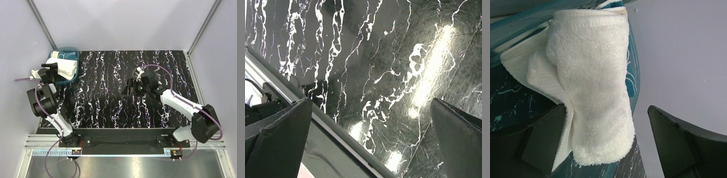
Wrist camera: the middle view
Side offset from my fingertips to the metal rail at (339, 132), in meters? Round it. left 0.06
